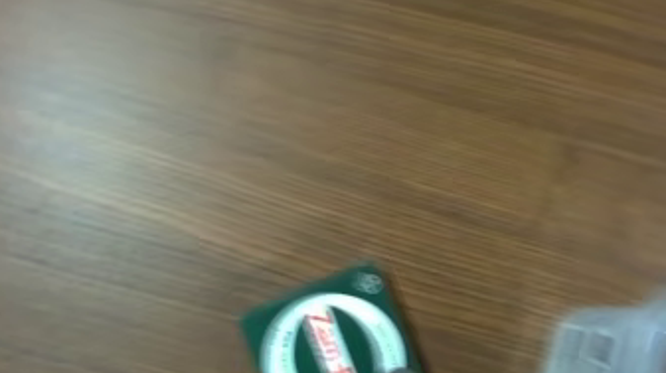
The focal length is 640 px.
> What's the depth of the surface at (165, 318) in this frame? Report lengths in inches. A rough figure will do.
Roughly 11 inches from the viewpoint.
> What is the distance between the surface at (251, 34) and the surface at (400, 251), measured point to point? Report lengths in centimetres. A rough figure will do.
I'd say 13 centimetres.
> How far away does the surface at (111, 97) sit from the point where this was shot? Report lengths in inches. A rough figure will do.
It's roughly 12 inches from the lens.
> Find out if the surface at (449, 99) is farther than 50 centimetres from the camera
no
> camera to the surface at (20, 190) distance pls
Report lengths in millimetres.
I'd estimate 298 millimetres.
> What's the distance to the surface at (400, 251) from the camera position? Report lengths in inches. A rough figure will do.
Its depth is about 12 inches.
